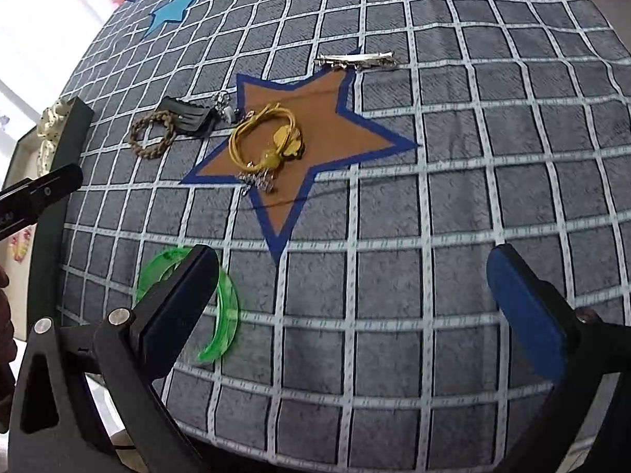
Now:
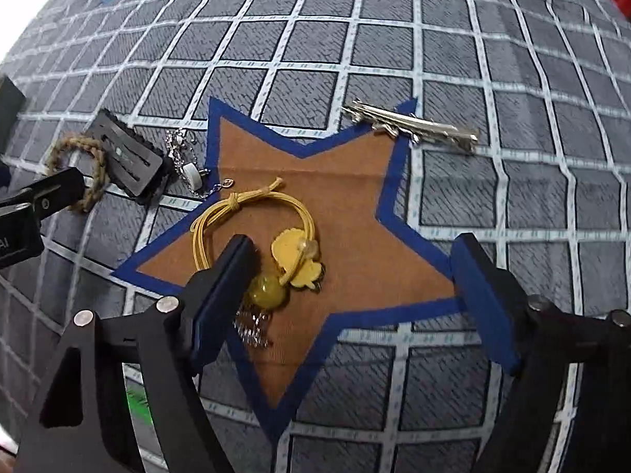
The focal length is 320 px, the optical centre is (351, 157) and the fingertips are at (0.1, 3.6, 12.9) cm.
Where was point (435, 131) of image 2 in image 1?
[366, 59]
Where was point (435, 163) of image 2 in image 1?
[370, 77]
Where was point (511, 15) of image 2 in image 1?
out of view
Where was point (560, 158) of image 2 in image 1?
[465, 61]
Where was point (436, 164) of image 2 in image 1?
[370, 77]
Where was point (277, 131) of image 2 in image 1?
[277, 82]
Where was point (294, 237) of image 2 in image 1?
[284, 129]
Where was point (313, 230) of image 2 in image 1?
[295, 123]
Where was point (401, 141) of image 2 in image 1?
[350, 71]
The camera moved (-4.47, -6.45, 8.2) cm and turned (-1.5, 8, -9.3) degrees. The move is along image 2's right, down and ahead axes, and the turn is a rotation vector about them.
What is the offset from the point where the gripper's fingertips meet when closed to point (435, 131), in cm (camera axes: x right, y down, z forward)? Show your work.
In image 1: (366, 59)
Lens distortion: small
Without the rotation = (366, 59) rotated by (1.5, -8, 9.3) degrees = (338, 50)
Disparity in x = 338 - 435 = -97 px
Pixels from centre = 338 - 351 = -13 px
Depth = (focal length × move right - pixels from centre × move ahead) / disparity = (320 × (-4.47) - (-13) × 8.2) / (-97) = (-1430.4 - (-106.6)) / (-97) = -1323.8 / (-97) = 13.6 cm
Right of the camera = (x - centre x) × depth / focal length = (435 - 351) × 13.6 / 320 = 3.6 cm
Down from the camera = (y - centre y) × depth / focal length = (131 - 157) × 13.6 / 320 = -1.1 cm
From the fingertips = (right, down, depth) - fingertips = (3.6, -1.1, 13.6) - (0.1, 3.6, 12.9) = (3.5, -4.7, 0.7) cm
Between the fingers? no
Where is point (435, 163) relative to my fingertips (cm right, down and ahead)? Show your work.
In image 1: (370, 77)
Lens distortion: small
Without the rotation = (370, 77) rotated by (1.5, -8, 9.3) degrees = (339, 69)
Disparity in x = 339 - 435 = -96 px
Pixels from centre = 339 - 351 = -12 px
Depth = (focal length × move right - pixels from centre × move ahead) / disparity = (320 × (-4.47) - (-12) × 8.2) / (-96) = (-1430.4 - (-98.4)) / (-96) = -1332 / (-96) = 13.9 cm
Right of the camera ≈ 3.8 cm
Down from the camera ≈ 0.3 cm
From the fingertips = (right, down, depth) - fingertips = (3.8, 0.3, 13.9) - (0.1, 3.6, 12.9) = (3.7, -3.3, 1.0) cm
Between the fingers? no
